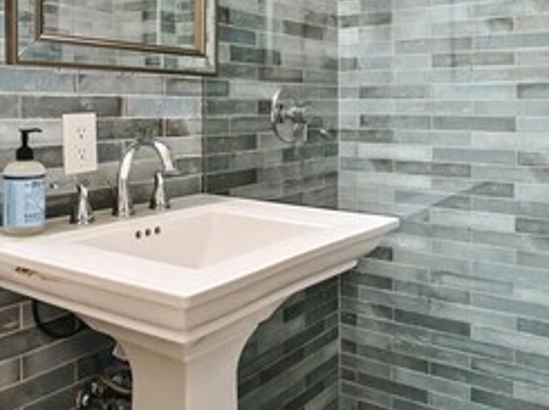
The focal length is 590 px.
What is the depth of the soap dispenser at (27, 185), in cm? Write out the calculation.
Opposite edges: (25, 127), (23, 230)
Actual size ≈ 19.3 cm
Size in pixels = √((25 - 23)² + (230 - 127)²) = 103 px
Distance = focal length · actual size / size in pixels = 590 · 19.3 / 103 = 110.6 cm
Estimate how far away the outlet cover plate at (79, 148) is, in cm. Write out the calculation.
Opposite edges: (78, 112), (79, 175)
Actual size ≈ 13.9 cm
Size in pixels = √((79 - 78)² + (175 - 112)²) = 63 px
Distance = focal length · actual size / size in pixels = 590 · 13.9 / 63 = 130.2 cm
